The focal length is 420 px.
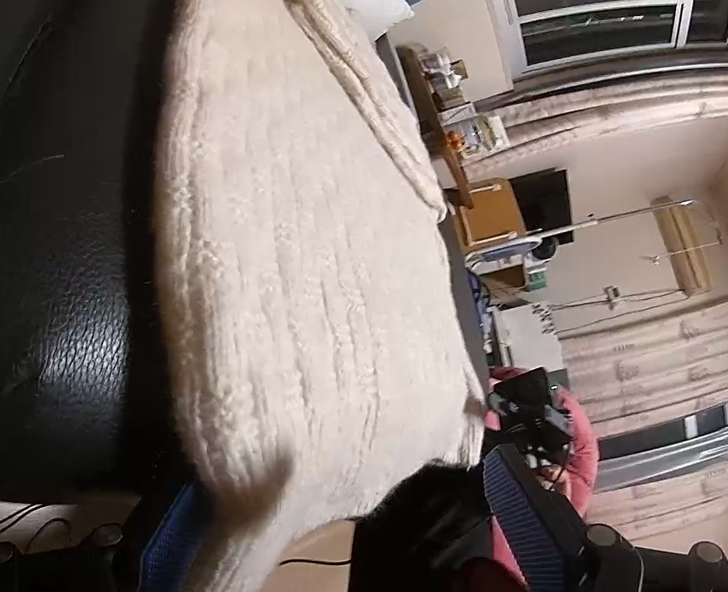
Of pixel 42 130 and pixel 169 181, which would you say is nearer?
pixel 42 130

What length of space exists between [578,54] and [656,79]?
41.7 cm

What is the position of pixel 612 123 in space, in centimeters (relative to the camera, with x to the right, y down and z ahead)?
(119.4, -86.4, 162.0)

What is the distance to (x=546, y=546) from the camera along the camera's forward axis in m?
0.072

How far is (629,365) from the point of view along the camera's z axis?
8.865 feet

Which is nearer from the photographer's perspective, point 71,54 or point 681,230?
point 71,54

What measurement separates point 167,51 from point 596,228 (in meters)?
3.512

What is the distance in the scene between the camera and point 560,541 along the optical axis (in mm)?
70

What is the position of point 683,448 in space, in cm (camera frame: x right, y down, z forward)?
(250.8, 108.3, 233.9)

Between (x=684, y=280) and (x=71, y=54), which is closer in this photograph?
(x=71, y=54)

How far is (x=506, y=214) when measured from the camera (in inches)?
95.35

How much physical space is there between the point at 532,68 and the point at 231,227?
211.8 cm

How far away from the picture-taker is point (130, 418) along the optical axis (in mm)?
89

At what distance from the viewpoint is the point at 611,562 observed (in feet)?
0.186

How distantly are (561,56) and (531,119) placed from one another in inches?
16.43

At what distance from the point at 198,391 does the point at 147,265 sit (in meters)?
0.039

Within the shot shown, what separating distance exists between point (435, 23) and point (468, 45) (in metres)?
0.199

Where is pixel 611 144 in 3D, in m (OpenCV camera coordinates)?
(1.567, -1.003, 2.175)

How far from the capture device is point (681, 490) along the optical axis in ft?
7.408

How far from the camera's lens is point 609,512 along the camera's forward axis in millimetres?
2472

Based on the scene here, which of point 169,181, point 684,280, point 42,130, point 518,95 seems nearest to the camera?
point 42,130

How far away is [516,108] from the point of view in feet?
5.675

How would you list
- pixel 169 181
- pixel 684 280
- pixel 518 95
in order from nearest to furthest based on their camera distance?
pixel 169 181, pixel 518 95, pixel 684 280
